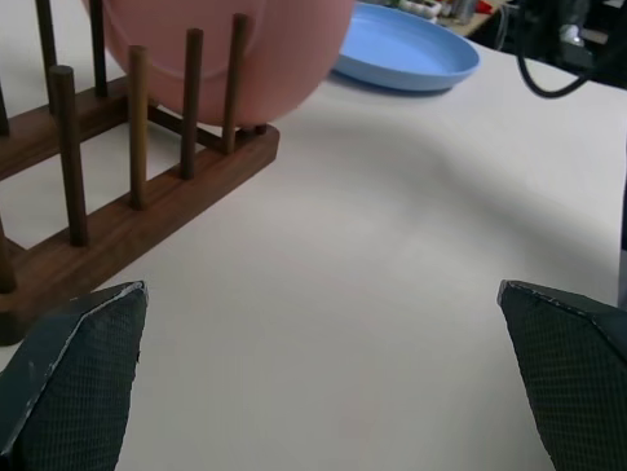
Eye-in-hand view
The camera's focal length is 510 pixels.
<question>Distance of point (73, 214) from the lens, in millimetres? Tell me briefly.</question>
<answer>Estimated at 203 millimeters.</answer>
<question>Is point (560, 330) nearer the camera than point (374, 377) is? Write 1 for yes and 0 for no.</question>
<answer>1</answer>
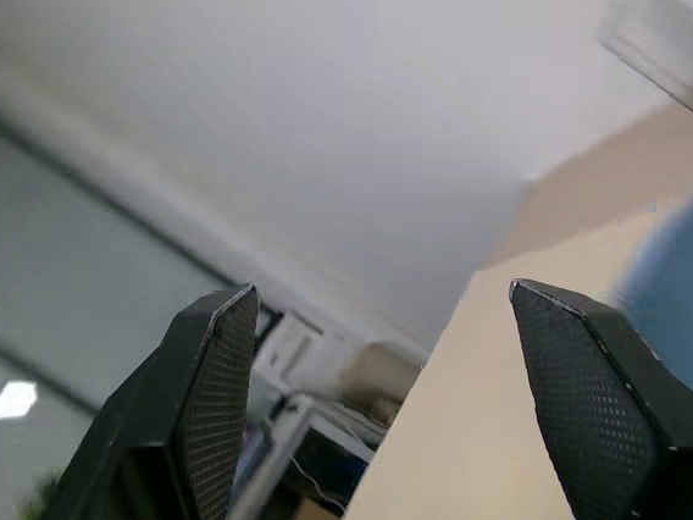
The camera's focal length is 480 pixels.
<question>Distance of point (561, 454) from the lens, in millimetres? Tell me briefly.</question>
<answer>Estimated at 80 millimeters.</answer>
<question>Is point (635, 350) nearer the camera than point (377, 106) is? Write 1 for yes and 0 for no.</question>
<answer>1</answer>
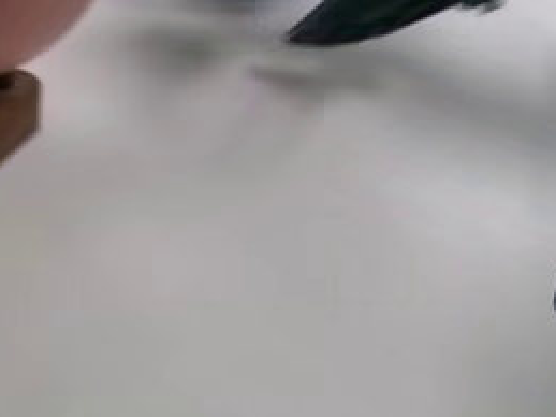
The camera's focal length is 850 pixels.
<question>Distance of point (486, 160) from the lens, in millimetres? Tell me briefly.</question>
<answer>Estimated at 356 millimeters.</answer>
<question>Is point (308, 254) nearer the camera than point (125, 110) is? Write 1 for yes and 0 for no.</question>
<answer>1</answer>
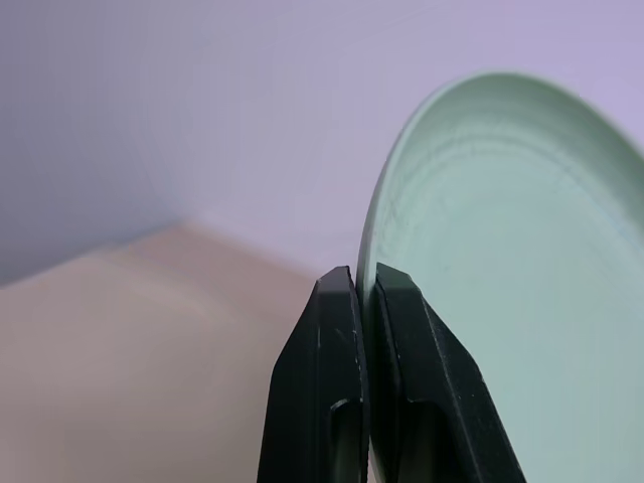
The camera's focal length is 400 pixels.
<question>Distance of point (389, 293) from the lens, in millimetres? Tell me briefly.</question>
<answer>Estimated at 77 millimeters.</answer>
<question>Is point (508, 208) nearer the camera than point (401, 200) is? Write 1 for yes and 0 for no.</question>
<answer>0</answer>
